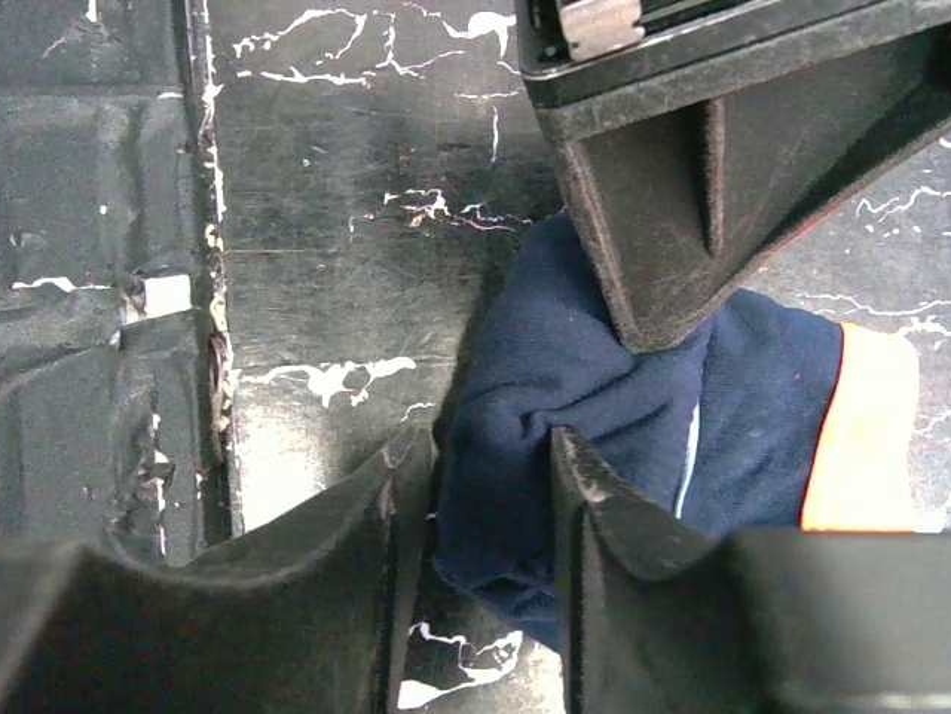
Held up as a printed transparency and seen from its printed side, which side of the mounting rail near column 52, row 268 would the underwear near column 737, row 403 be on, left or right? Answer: right
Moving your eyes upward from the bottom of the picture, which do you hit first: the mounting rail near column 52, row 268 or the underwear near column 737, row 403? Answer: the underwear
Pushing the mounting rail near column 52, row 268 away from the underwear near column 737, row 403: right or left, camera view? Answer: left
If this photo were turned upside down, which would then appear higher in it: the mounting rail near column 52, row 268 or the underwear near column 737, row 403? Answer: the underwear
